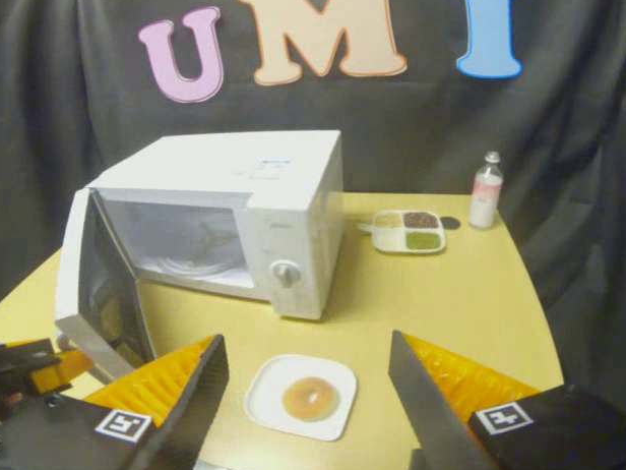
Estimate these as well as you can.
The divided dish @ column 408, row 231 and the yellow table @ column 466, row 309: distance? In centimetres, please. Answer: That's roughly 24.7 centimetres.
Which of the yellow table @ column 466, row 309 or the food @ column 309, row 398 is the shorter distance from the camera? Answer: The food is closest.
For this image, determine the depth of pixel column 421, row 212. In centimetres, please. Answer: Approximately 72.7 centimetres.
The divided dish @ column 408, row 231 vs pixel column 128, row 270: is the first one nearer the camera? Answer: no
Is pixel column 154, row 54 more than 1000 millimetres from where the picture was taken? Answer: no
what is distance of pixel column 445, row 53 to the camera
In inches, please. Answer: Pixel column 445, row 53 sits about 22.0 inches away.
